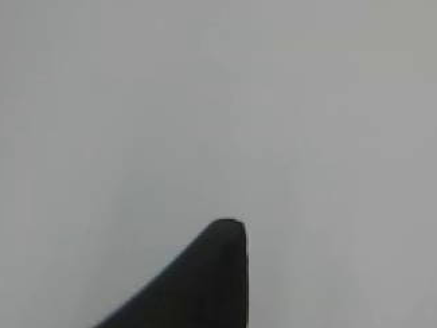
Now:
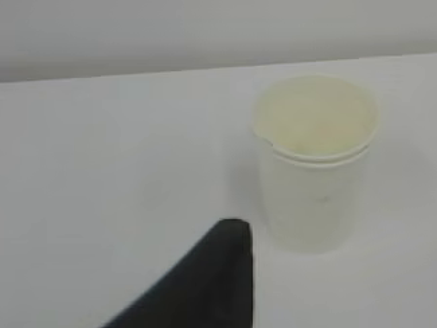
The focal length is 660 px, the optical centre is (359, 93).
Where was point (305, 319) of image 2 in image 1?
out of view
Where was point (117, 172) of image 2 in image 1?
out of view
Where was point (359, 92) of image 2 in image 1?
out of view
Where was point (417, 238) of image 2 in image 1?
out of view
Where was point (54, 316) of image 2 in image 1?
out of view
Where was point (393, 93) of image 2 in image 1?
out of view
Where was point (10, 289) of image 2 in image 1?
out of view
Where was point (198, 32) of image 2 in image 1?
out of view
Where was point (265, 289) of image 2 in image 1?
out of view
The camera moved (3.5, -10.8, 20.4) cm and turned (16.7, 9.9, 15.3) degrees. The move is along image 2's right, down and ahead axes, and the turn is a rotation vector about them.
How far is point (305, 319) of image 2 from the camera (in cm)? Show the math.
Same point in image 1: out of view, so can't triangulate
Estimated depth: about 35.8 cm
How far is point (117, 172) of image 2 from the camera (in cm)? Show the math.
Same point in image 1: out of view, so can't triangulate
Estimated depth: about 43.4 cm
